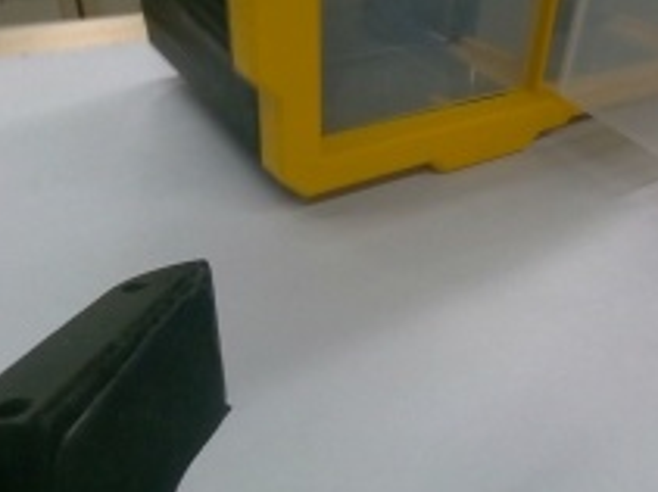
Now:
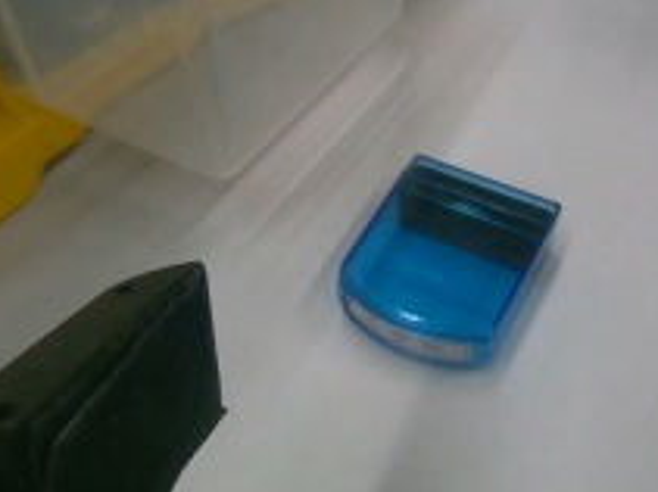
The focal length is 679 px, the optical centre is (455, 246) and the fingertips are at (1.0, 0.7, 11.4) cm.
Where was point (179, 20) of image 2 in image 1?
out of view
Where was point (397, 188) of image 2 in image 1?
out of view
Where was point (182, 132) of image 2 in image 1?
[652, 130]
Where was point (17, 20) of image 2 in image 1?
[578, 43]
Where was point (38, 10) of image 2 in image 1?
[599, 35]
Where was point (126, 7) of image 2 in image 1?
[657, 49]
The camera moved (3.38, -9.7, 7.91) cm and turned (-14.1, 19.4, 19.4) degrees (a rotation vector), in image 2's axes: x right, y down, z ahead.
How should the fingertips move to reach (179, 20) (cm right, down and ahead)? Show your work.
Match in image 1: out of view, so can't triangulate
Depth by eye ≈ 16.0 cm
Right of the camera = (x − centre x) × depth ÷ focal length = (179 − 455) × 16.0 ÷ 679 = -6.5 cm
Down from the camera = (y − centre y) × depth ÷ focal length = (20 − 246) × 16.0 ÷ 679 = -5.3 cm
Offset = (right, down, depth) − fingertips = (-6.5, -5.3, 16.0) − (1.0, 0.7, 11.4) = (-7.5, -6.0, 4.6) cm
Would closing now pinch that exact spot? no
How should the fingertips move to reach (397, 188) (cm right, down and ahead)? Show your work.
Match in image 1: out of view, so can't triangulate
Depth by eye ≈ 20.8 cm
Right of the camera = (x − centre x) × depth ÷ focal length = (397 − 455) × 20.8 ÷ 679 = -1.8 cm
Down from the camera = (y − centre y) × depth ÷ focal length = (188 − 246) × 20.8 ÷ 679 = -1.8 cm
Offset = (right, down, depth) − fingertips = (-1.8, -1.8, 20.8) − (1.0, 0.7, 11.4) = (-2.8, -2.5, 9.4) cm
Would closing now pinch that exact spot? no
